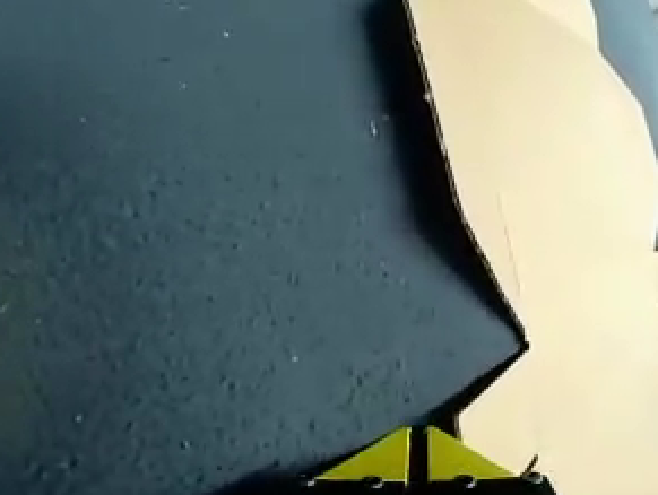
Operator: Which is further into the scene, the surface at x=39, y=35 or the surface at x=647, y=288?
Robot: surface at x=647, y=288
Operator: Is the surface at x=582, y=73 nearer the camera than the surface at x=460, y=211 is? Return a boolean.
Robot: False
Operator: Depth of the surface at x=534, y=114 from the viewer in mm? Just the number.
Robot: 167
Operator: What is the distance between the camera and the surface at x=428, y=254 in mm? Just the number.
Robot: 116
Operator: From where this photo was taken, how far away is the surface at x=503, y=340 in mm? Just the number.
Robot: 128
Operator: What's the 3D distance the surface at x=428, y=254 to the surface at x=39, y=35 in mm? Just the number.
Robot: 98
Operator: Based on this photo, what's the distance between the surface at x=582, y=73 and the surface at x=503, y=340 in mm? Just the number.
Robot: 170
